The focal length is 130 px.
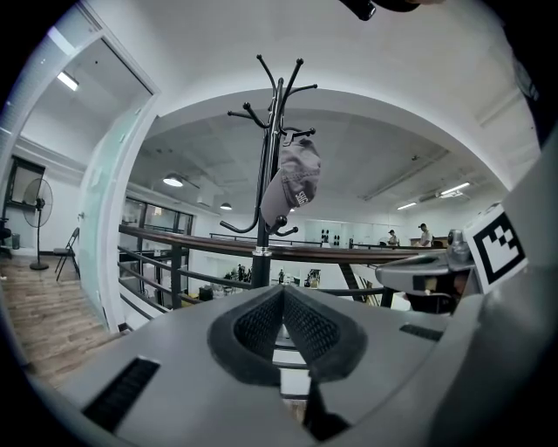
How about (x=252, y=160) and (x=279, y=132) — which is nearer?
(x=279, y=132)

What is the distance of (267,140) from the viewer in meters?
0.38

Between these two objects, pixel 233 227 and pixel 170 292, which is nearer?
pixel 233 227

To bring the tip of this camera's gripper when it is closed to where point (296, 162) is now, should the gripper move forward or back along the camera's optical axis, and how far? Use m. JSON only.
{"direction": "forward", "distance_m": 0.193}

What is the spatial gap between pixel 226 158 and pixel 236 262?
4.88 meters

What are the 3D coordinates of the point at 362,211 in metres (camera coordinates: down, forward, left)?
(-0.500, 5.258, -3.584)

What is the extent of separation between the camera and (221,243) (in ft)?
2.29

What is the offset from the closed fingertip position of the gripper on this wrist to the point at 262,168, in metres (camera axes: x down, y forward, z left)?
(-0.218, 0.264, 0.062)

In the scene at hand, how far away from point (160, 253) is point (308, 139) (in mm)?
6131

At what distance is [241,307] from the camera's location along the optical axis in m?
0.07

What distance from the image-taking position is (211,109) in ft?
3.01

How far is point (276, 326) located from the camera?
3.71 inches

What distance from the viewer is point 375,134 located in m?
2.14

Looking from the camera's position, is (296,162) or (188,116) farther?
(188,116)

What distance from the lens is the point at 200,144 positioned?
9.033 feet

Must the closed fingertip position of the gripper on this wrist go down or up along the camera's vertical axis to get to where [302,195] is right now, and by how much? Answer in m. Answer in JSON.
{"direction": "up", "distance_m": 0.124}

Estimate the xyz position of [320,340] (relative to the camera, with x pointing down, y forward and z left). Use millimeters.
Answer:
(71, 62, -24)

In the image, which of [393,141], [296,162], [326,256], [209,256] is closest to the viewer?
[296,162]

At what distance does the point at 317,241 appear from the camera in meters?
6.26

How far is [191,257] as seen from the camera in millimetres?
5430

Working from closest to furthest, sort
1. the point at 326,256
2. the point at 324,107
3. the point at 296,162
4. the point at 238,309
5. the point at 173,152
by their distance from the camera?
the point at 238,309 < the point at 296,162 < the point at 326,256 < the point at 324,107 < the point at 173,152

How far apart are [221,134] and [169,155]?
2034 millimetres

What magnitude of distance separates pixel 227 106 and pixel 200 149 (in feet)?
9.21

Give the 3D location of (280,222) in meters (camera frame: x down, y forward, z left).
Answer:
(-0.002, 0.236, 0.001)

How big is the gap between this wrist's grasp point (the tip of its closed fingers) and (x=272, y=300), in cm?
2.4

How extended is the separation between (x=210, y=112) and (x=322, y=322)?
1.59 m

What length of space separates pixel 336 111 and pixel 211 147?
319.7cm
